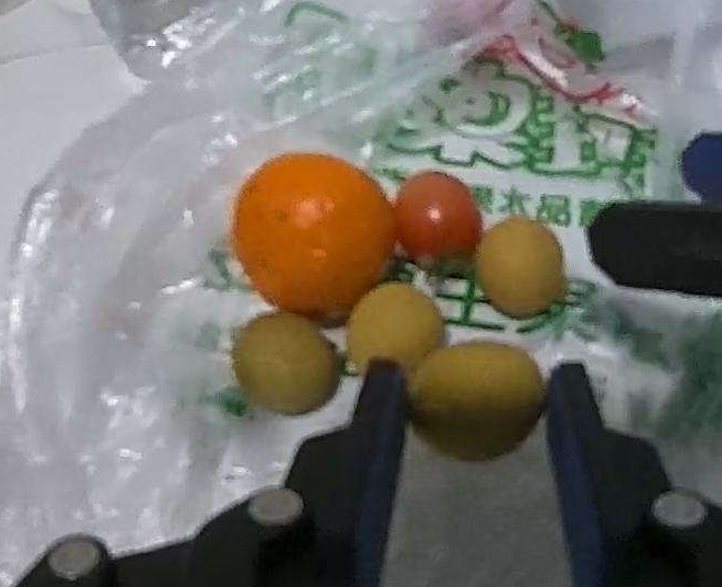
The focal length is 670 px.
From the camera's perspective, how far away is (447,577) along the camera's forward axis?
14.6 cm

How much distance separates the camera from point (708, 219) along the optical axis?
4.38 inches

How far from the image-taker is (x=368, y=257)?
0.551ft

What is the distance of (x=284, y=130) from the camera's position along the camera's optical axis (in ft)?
0.69

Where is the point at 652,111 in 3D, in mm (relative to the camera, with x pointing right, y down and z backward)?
(96, -60, -201)

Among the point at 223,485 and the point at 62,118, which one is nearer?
the point at 223,485

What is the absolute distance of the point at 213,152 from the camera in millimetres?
199

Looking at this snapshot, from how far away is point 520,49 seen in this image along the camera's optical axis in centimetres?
21.5

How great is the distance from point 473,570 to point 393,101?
5.65 inches

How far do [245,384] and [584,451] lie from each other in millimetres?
95

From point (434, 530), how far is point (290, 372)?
0.05 m

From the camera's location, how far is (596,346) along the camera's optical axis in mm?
175

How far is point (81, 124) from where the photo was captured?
0.852 ft

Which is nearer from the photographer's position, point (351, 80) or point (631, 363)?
point (631, 363)

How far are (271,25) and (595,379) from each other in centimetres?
14.9

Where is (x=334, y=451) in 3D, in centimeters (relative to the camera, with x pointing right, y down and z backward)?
(-0.4, 2.4, -9.9)
